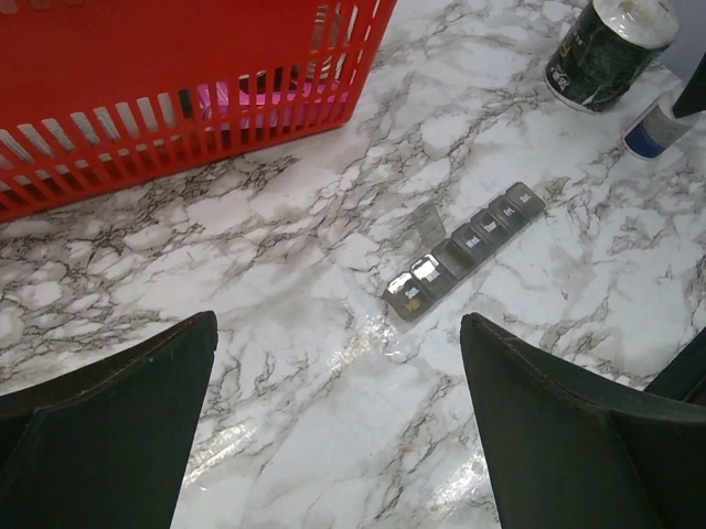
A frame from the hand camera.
Operator: Report the depth value at the containers at [468, 248].
Robot: 40.5 cm
Operator: So how far is the spot at [276, 273] from the containers at [468, 248]?
Robot: 17.9 cm
Operator: How far is the spot at [676, 291] from me, looking through this camera?
Robot: 44.9 cm
Operator: What's the distance to the spot at [276, 273] from the camera position?
Robot: 38.9 cm
Operator: Estimate the distance that separates the spot at [143, 50] and the spot at [341, 42].
Robot: 15.2 cm
Operator: Which of the spot at [341, 42] and the spot at [67, 507] is the camera farther from?
Robot: The spot at [341, 42]
Operator: From the camera, how far is the spot at [188, 266]?
Robot: 37.9 cm
